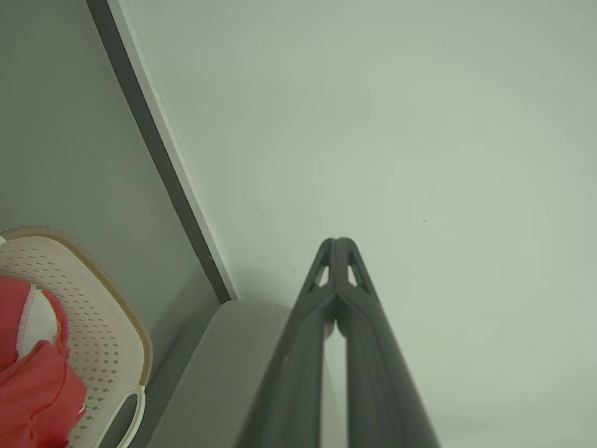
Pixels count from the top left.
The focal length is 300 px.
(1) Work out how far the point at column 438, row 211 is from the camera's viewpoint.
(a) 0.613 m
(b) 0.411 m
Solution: a
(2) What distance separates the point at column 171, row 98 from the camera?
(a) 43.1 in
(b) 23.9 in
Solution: b
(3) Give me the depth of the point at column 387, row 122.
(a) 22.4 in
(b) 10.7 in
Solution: a
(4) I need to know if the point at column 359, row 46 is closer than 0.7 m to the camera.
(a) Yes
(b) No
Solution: a
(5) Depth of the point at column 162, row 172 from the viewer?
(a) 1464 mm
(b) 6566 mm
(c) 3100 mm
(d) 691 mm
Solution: d
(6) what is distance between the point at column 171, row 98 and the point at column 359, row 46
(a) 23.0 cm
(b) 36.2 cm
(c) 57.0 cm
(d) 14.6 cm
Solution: b
